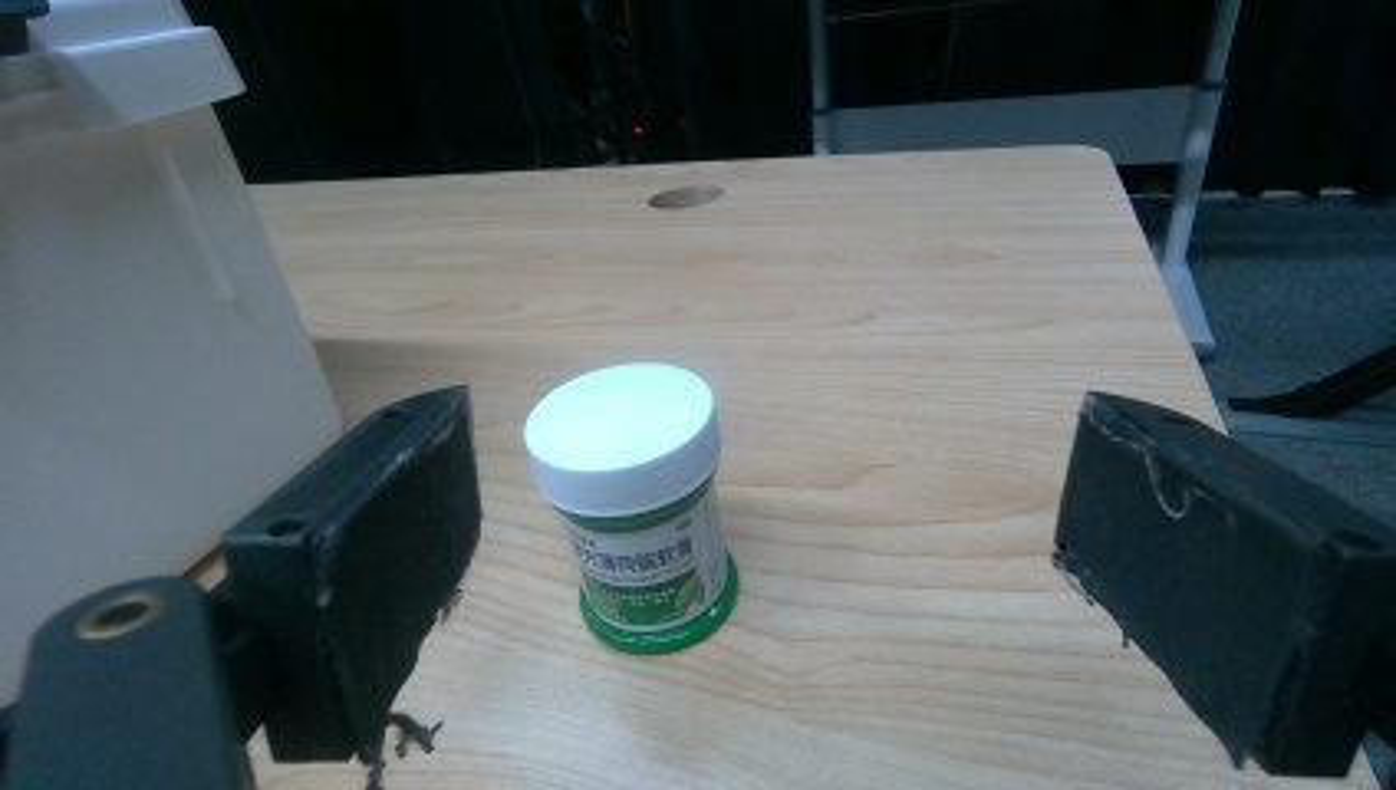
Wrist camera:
The span of the lid at pixel <623, 439> from edge to edge is four centimetres.
